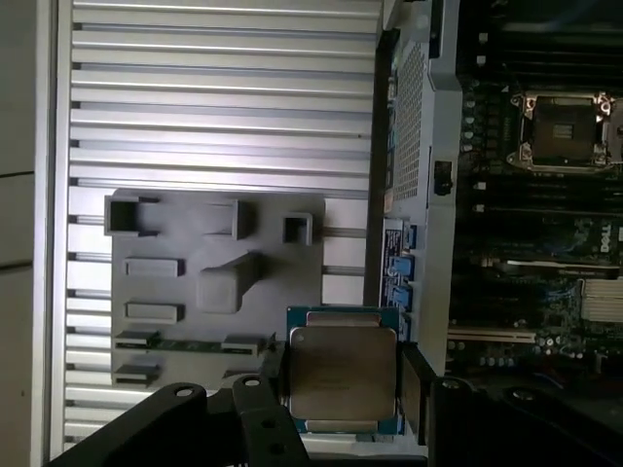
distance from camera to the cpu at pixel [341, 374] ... 155 mm
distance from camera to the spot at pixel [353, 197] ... 393 mm
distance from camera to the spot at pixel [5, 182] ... 1179 mm
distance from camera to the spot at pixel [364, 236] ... 395 mm
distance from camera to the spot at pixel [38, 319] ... 408 mm
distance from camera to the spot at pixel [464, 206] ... 368 mm
